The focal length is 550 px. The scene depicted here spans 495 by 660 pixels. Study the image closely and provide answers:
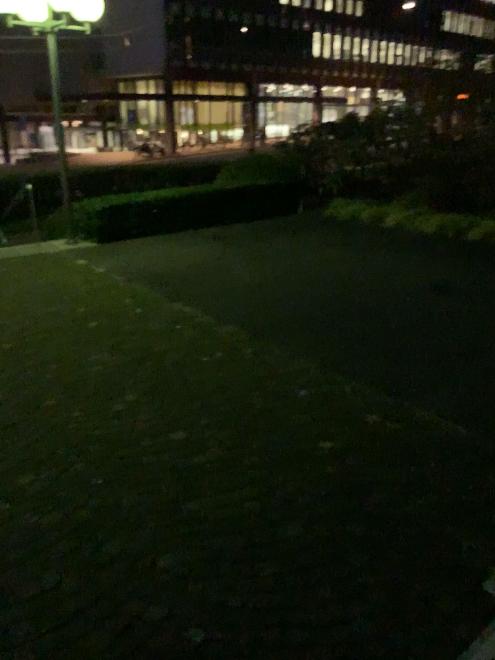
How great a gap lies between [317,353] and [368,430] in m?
1.30

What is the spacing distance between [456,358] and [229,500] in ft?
8.61

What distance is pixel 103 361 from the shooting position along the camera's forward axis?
462 centimetres

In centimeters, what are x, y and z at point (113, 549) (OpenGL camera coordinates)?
(-63, -107, -262)

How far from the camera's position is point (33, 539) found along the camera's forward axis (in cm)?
270

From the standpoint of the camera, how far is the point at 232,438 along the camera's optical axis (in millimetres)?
3523

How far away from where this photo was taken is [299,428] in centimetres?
364

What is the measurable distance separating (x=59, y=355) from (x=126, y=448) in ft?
5.48

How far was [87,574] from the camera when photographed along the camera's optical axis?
2.49 m

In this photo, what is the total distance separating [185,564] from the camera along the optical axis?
253 cm

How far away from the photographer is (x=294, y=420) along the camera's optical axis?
3.74m

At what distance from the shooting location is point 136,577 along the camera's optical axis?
246 centimetres

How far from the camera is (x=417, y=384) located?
426cm

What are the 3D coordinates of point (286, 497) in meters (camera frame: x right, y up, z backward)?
(0.21, -0.94, -2.97)

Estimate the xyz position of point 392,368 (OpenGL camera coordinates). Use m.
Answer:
(1.19, -0.38, -4.53)

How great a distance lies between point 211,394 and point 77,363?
4.14 ft
